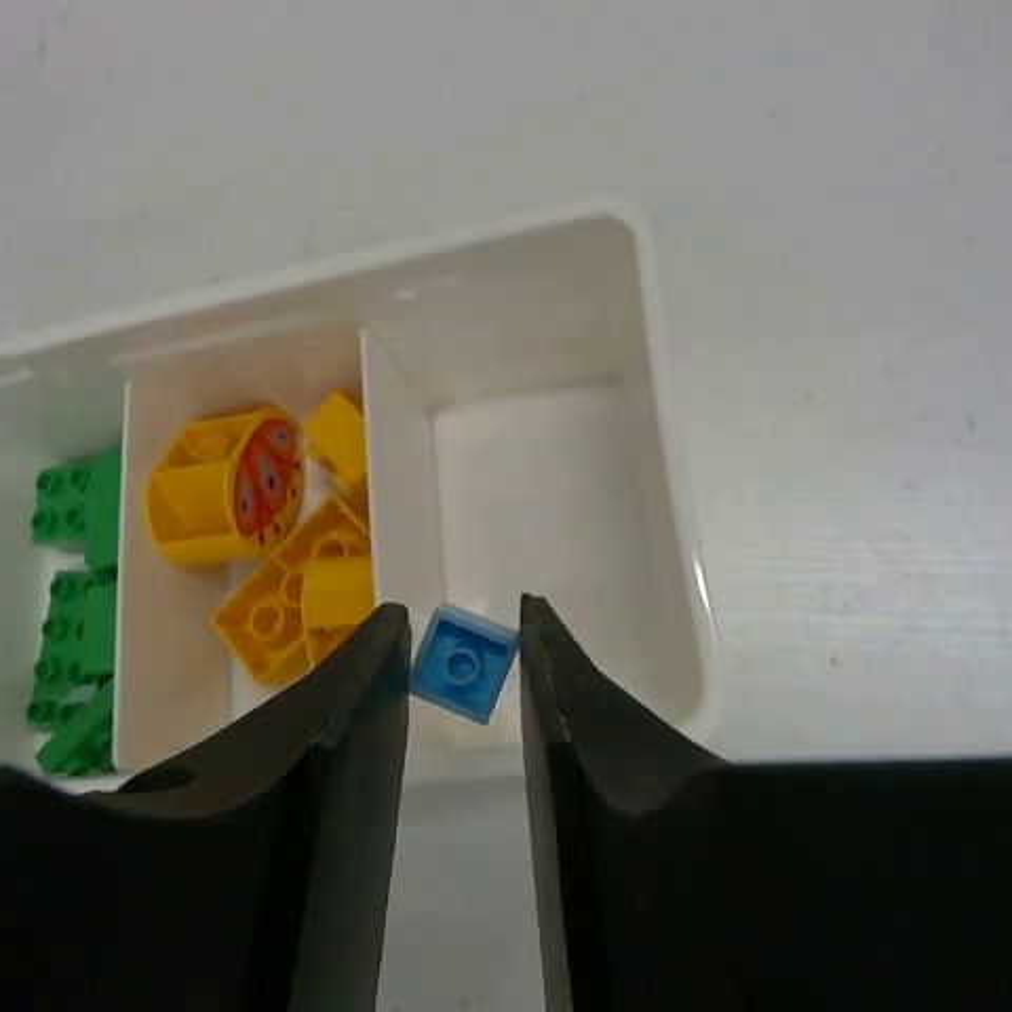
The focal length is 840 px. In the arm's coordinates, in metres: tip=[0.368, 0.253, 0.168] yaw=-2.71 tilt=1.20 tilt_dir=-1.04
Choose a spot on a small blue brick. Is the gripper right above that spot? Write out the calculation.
Small blue brick: pixel (469, 652)
Spot straight below the gripper: (464, 619)
Gap right in the picture ≈ 0.001 m
Gap up in the picture ≈ -0.006 m
Picture right, in the arm's axes = (cos(yaw), sin(yaw)) = (cos(-2.71), sin(-2.71)) = (-0.908, -0.418)
Picture up, in the arm's axes = (-sin(yaw), cos(yaw)) = (0.418, -0.908)
Move = gap right × picture right + gap up × picture up = 0.001 × (-0.908, -0.418) + (-0.006) × (0.418, -0.908) = (-0.003, 0.005) m
New position = tip + move = (0.368, 0.253) + (-0.003, 0.005) = (0.365, 0.258) m
Length of the move = √((-0.003)² + 0.005²) = 0.006 m
Lined up (within 0.02 m)? 0.006 < 0.02, so yes
